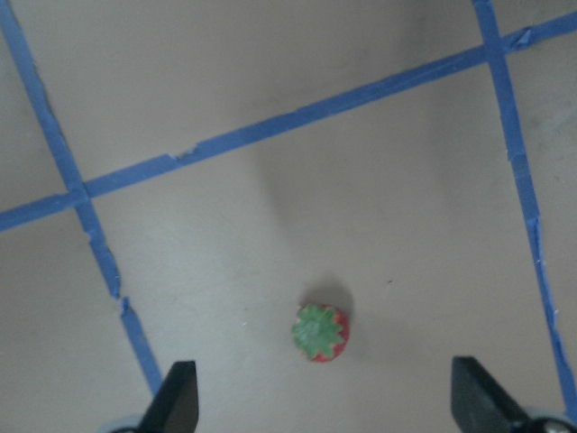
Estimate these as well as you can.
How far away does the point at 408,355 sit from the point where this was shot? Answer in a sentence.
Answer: The point at 408,355 sits 25.3 cm from the camera.
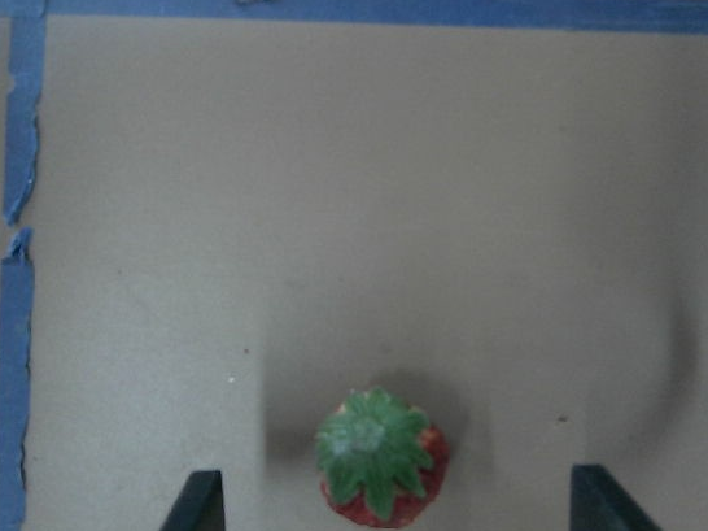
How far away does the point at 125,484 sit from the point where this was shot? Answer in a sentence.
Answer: The point at 125,484 sits 16.3 cm from the camera.
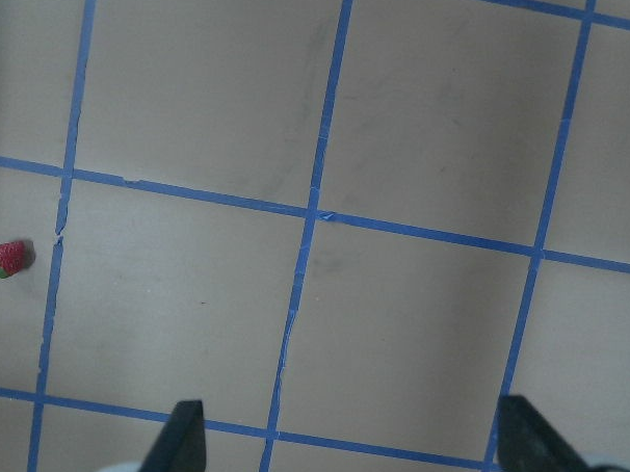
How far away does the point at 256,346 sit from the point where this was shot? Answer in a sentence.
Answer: The point at 256,346 sits 49.7 cm from the camera.
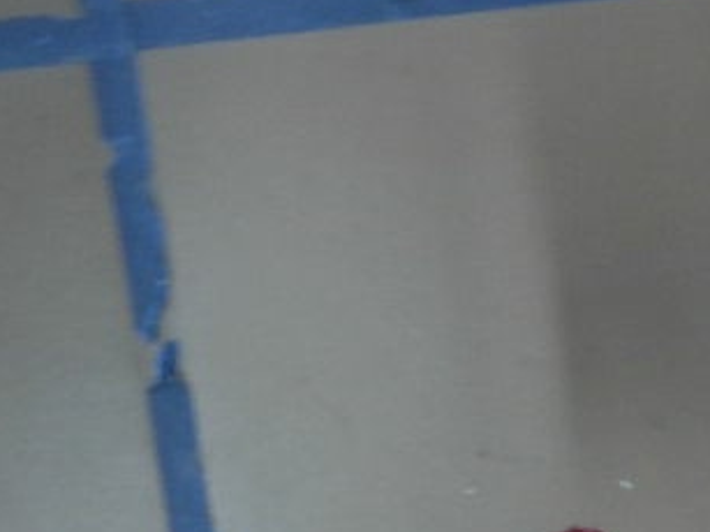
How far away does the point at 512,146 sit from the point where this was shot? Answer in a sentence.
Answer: The point at 512,146 sits 21.5 cm from the camera.
